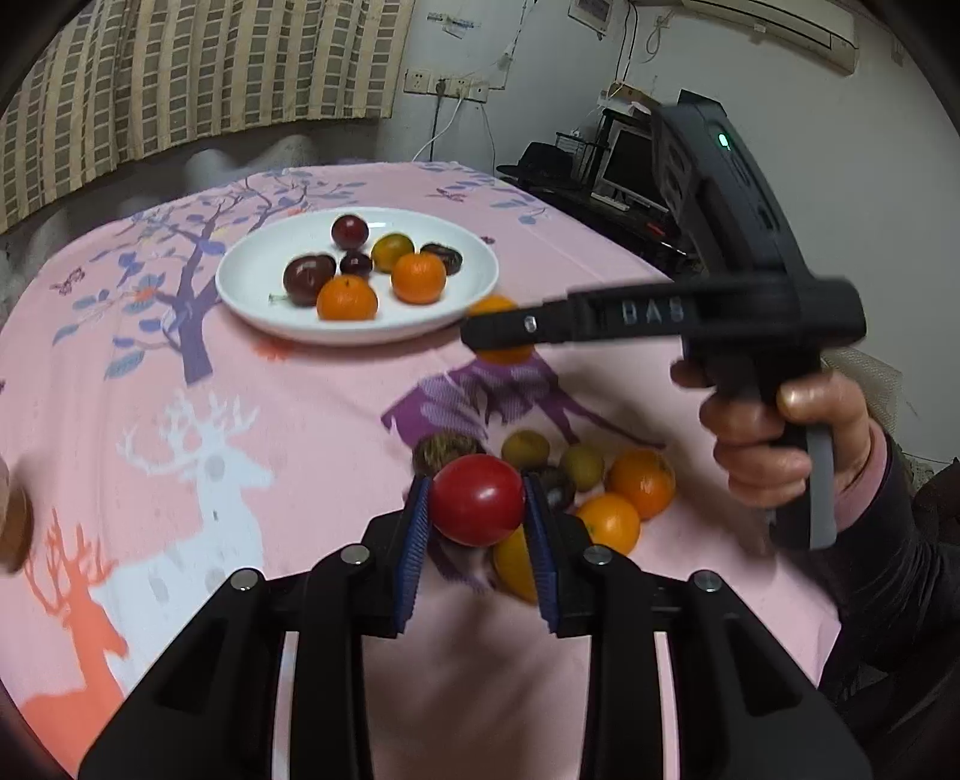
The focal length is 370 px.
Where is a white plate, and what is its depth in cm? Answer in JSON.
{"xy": [251, 269], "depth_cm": 28.6}
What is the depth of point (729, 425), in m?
0.130
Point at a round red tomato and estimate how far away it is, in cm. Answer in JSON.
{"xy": [478, 491], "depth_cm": 11.3}
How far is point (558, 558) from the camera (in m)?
0.076
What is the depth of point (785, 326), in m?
0.084
